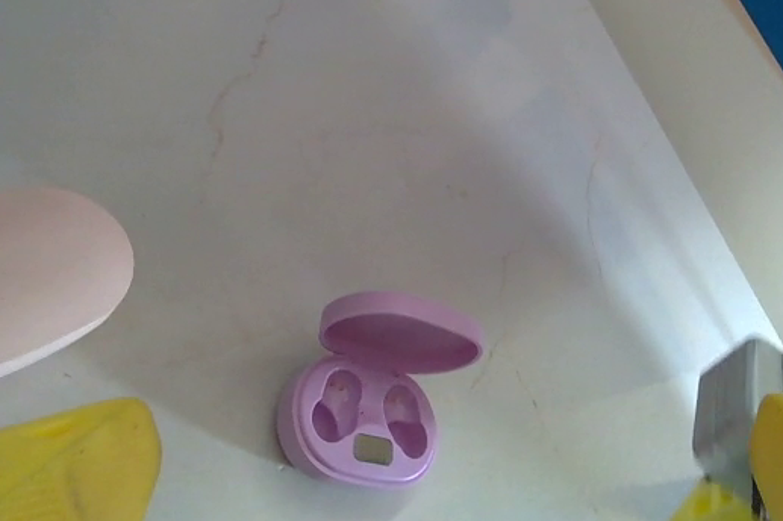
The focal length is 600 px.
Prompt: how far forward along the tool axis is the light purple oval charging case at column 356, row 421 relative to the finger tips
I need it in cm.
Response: 7 centimetres

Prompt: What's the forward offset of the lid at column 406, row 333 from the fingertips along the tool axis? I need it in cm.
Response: 9 centimetres

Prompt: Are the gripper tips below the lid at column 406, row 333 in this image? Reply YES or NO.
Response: YES

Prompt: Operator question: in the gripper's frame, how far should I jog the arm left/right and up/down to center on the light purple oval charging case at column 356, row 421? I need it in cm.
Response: 3 centimetres to the left; 8 centimetres down

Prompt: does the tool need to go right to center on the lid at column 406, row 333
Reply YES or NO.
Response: NO

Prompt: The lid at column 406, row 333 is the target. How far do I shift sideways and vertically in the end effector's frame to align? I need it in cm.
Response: 1 centimetre to the left; 5 centimetres down

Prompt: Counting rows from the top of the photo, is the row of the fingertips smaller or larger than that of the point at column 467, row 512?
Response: smaller

